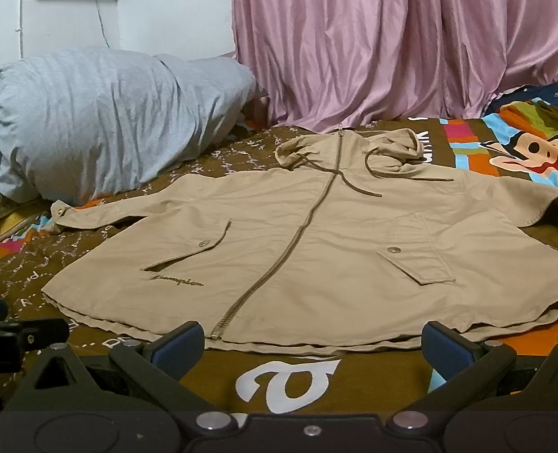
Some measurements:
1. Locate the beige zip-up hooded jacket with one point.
[309, 257]
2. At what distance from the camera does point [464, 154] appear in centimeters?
67.7 cm
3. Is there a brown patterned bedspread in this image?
yes
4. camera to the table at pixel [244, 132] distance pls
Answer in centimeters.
no table in view
